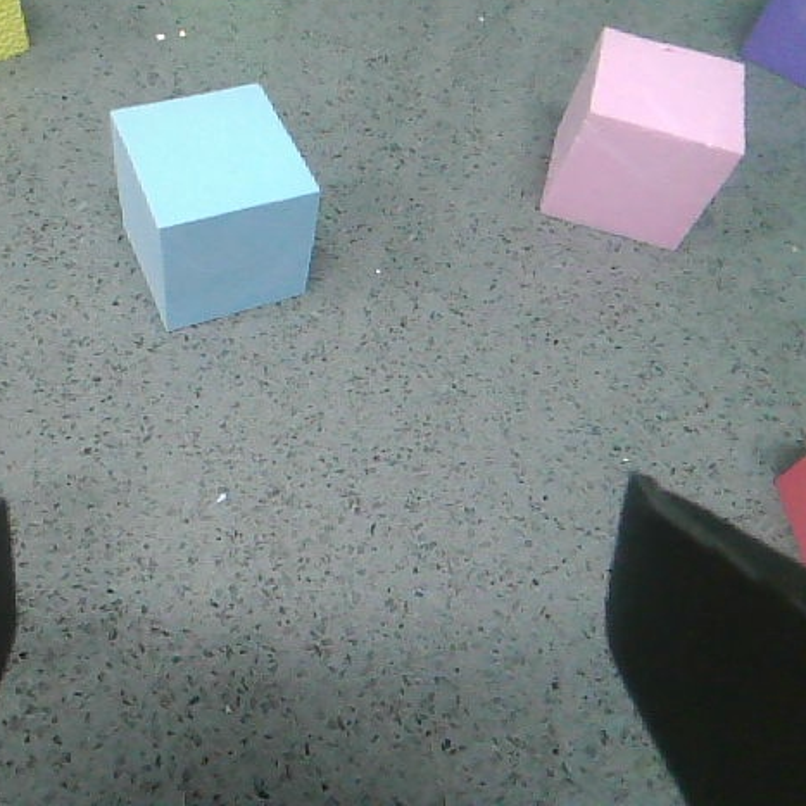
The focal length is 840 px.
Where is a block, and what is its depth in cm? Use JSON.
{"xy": [649, 137], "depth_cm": 33.9}
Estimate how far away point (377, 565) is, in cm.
28.7
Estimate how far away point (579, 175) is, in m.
0.364
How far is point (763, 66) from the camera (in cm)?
46.5
